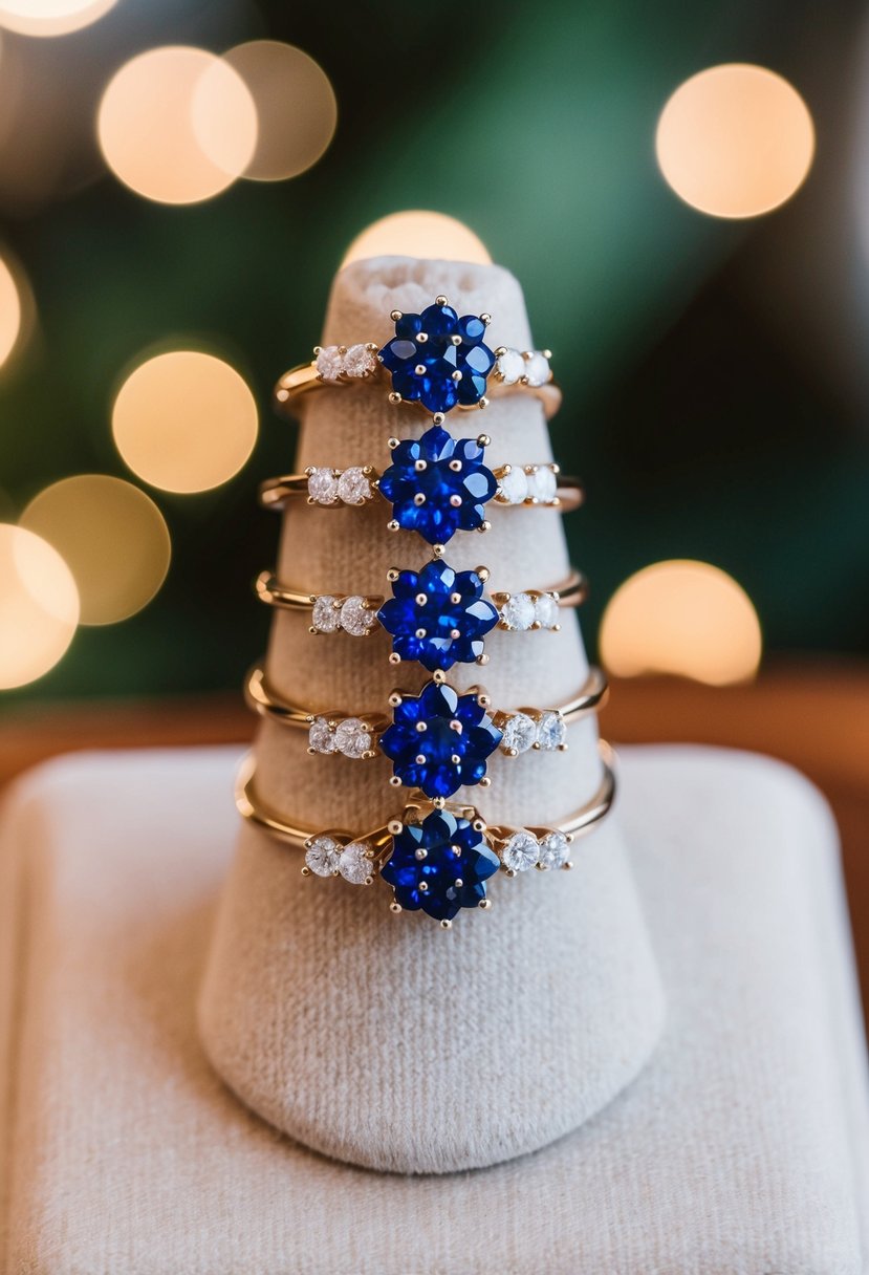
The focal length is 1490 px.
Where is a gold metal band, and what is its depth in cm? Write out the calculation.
Pixel: (384, 834)
Endpoints: (243, 816), (613, 801)
Apparent size = sqrt((613 - 243)^2 + (816 - 801)^2) = 370 px
Real size: about 2.3 cm
Distance = focal length * real size / apparent size = 1490 * 2.3 / 370 = 9.3 cm
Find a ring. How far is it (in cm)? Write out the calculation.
Pixel: (432, 847)
Endpoints: (246, 819), (610, 808)
Apparent size = sqrt((610 - 246)^2 + (819 - 808)^2) = 364 px
Real size: about 2.1 cm
Distance = focal length * real size / apparent size = 1490 * 2.1 / 364 = 8.6 cm
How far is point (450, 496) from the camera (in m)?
0.084
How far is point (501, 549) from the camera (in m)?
0.089
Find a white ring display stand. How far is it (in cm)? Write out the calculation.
Pixel: (339, 948)
Endpoints: (403, 259), (435, 1170)
Apparent size = sqrt((435 - 403)^2 + (1170 - 259)^2) = 912 px
Real size: about 5.5 cm
Distance = focal length * real size / apparent size = 1490 * 5.5 / 912 = 9.0 cm
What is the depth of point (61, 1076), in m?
0.096
